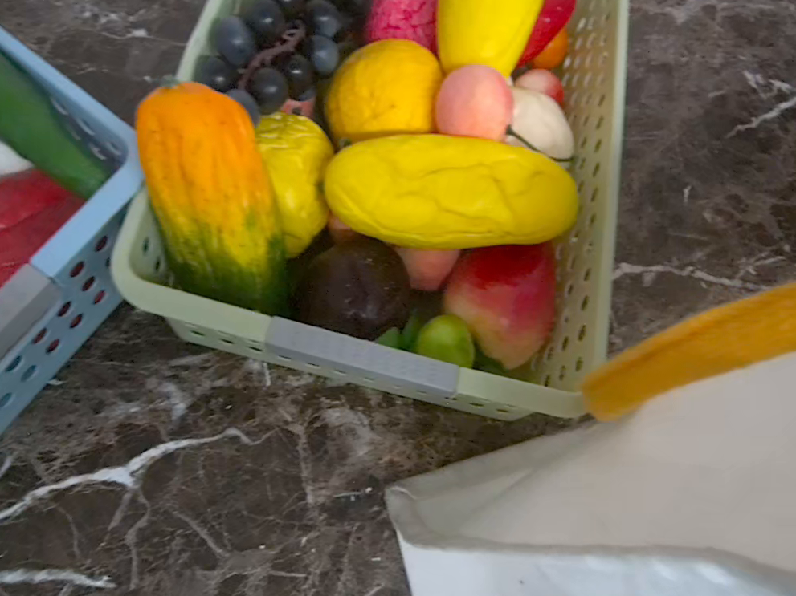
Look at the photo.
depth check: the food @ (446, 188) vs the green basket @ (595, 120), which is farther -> The green basket.
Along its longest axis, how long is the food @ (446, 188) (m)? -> 0.119 metres.
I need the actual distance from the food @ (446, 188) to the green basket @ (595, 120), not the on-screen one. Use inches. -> 4.7 inches.
